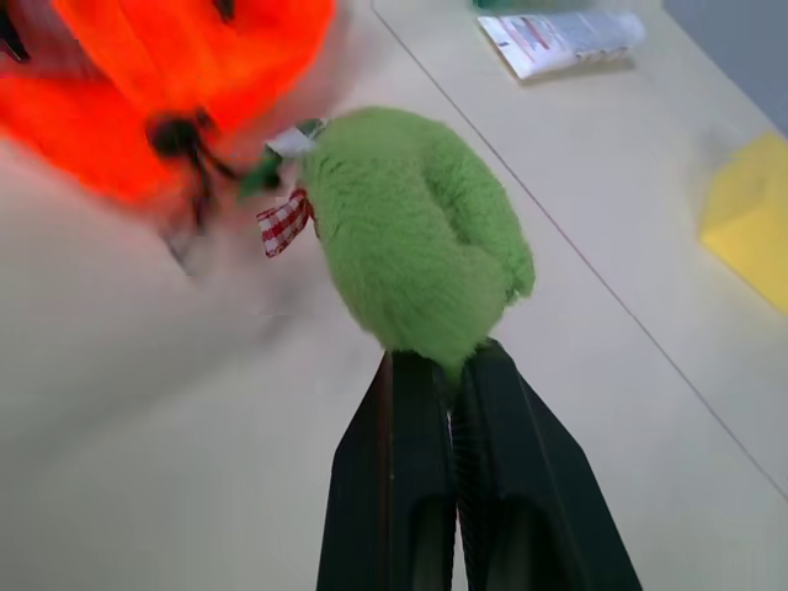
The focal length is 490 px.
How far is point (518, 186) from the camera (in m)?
0.309
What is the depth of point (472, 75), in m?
0.338
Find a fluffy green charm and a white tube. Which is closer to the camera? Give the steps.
Fluffy green charm: pixel (427, 253), depth ≈ 8.1 cm
White tube: pixel (537, 43), depth ≈ 35.7 cm
Comparison: 8.1 < 35.7
Closer: fluffy green charm
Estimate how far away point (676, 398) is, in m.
0.289
